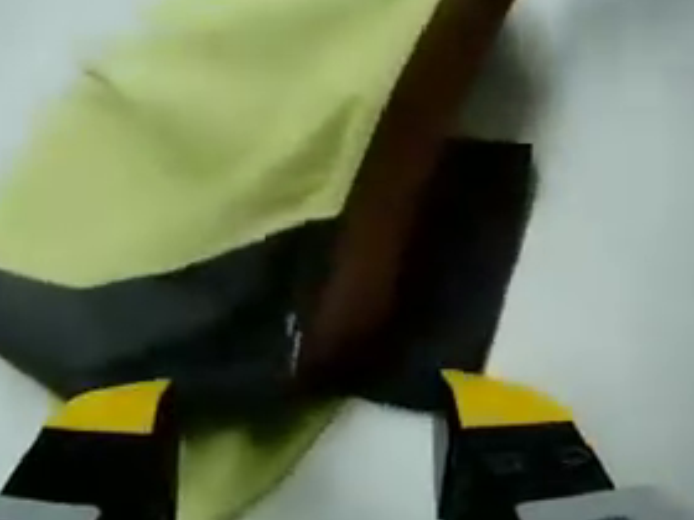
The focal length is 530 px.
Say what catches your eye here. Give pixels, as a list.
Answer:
- yellow-green garment [231, 110]

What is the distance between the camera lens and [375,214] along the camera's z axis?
0.461 feet

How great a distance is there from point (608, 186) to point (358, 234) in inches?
3.24

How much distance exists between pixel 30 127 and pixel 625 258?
330mm

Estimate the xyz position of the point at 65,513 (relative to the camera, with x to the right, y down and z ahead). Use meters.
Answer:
(-0.039, 0.040, 0.063)

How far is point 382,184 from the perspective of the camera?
139 millimetres

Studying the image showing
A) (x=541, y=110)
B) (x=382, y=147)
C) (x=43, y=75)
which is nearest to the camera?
(x=382, y=147)

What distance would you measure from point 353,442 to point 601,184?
10.7 centimetres

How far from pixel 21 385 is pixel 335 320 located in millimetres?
142

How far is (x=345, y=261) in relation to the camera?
13.7 centimetres

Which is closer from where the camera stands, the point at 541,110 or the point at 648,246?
the point at 648,246

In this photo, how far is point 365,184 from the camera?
13.6 cm

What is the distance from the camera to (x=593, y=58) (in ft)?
0.581

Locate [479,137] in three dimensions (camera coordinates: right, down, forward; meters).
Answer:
(0.047, -0.042, 0.178)

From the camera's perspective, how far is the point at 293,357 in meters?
0.140

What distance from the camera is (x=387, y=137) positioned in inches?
5.38

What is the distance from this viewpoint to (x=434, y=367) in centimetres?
14.0

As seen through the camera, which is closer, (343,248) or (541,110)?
(343,248)
